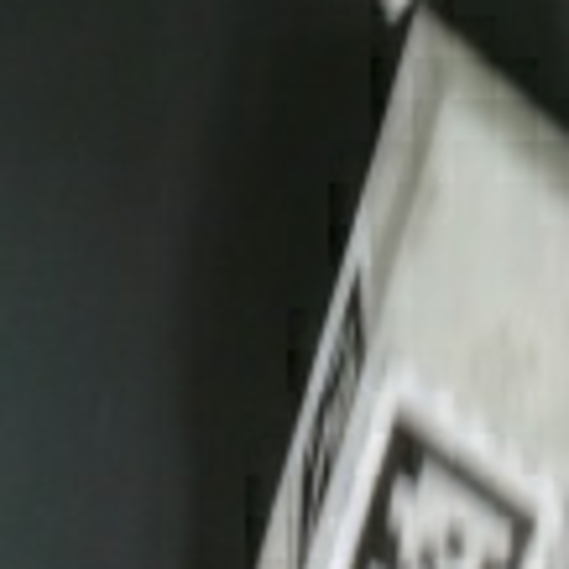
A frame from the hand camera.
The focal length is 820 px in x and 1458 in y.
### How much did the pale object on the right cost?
The photo can't tell me what it cost.

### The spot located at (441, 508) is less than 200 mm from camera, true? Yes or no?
Yes

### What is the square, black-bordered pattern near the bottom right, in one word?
Tag

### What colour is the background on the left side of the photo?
It is a very dark grey, close to black.

